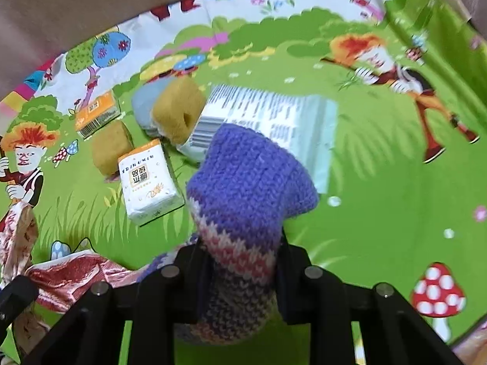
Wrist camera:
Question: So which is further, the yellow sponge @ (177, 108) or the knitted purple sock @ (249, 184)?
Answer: I think the yellow sponge.

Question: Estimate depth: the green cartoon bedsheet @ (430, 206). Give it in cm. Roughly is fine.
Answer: It's roughly 17 centimeters from the lens.

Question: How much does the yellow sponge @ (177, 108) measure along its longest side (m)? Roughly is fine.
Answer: Looks like 0.06 meters.

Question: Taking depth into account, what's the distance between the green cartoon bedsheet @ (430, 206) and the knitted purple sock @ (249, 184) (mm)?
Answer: That's roughly 188 millimeters.

